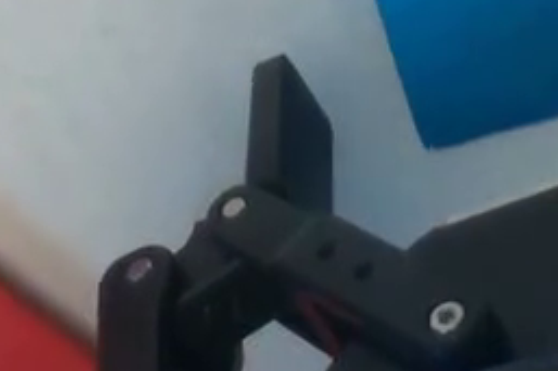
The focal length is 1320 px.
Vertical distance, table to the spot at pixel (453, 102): 2.1in.
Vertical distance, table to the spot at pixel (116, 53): 0.0in.
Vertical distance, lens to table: 10.5in.
